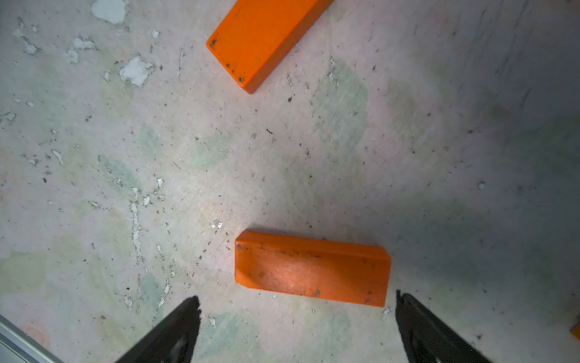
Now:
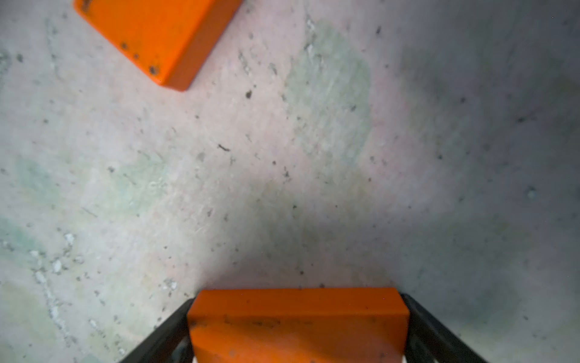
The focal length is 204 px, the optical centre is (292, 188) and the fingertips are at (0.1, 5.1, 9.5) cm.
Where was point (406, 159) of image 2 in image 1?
[389, 151]
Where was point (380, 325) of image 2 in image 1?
[370, 266]
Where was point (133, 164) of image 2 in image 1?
[210, 136]
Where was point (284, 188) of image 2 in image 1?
[305, 162]
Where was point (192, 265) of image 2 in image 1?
[235, 211]
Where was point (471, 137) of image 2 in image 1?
[435, 140]
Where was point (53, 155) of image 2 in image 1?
[164, 126]
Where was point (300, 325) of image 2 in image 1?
[312, 257]
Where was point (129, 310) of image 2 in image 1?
[185, 241]
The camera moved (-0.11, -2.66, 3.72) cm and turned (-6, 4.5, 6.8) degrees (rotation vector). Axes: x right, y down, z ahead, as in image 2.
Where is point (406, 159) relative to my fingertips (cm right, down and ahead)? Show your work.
Same point in image 1: (389, 151)
Lens distortion: small
Corrected for the turn = (389, 151) rotated by (6, -4.5, -6.8) degrees = (366, 120)
Shift in x = 366 - 406 = -40 px
Pixels from centre = 366 - 292 = 74 px
Depth = (focal length * move right - pixels from centre * move ahead) / shift = (204 * (-0.11) - 74 * 3.72) / (-40) = (-22.44 - 275.28) / (-40) = -297.72 / (-40) = 7.4 cm
Right of the camera = (x - centre x) * depth / focal length = (406 - 292) * 7.4 / 204 = 4.1 cm
Down from the camera = (y - centre y) * depth / focal length = (159 - 188) * 7.4 / 204 = -1.1 cm
From the fingertips = (right, down, depth) - fingertips = (4.1, -1.1, 7.4) - (0.1, 5.1, 9.5) = (4.0, -6.2, -2.1) cm
Between the fingers? no
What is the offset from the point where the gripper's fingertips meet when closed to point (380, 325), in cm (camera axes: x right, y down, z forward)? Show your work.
Same point in image 1: (370, 266)
Lens distortion: small
Corrected for the turn = (370, 266) rotated by (6, -4.5, -6.8) degrees = (357, 232)
Shift in y = 232 - 325 = -93 px
Pixels from centre = 232 - 188 = 44 px
Depth = (focal length * move down - pixels from centre * move ahead) / shift = (204 * (-2.66) - 44 * 3.72) / (-93) = (-542.64 - 163.68) / (-93) = -706.32 / (-93) = 7.6 cm
Right of the camera ~ 3.3 cm
Down from the camera ~ 4.7 cm
From the fingertips = (right, down, depth) - fingertips = (3.3, 4.7, 7.6) - (0.1, 5.1, 9.5) = (3.2, -0.4, -1.9) cm
Between the fingers? maybe
